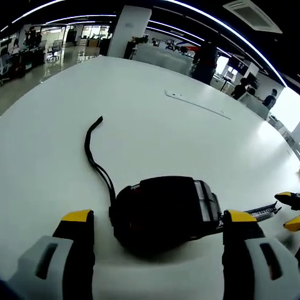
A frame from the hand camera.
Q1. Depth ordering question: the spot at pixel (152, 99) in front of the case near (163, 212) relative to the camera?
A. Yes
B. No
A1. B.

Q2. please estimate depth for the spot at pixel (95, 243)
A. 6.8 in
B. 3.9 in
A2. B.

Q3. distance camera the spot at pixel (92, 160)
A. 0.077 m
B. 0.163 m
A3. B.

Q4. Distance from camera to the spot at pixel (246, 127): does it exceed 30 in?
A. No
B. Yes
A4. A.

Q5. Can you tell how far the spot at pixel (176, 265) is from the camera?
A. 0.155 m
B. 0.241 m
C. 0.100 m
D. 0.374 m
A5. C.

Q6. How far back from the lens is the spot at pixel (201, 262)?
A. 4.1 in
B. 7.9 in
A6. A.

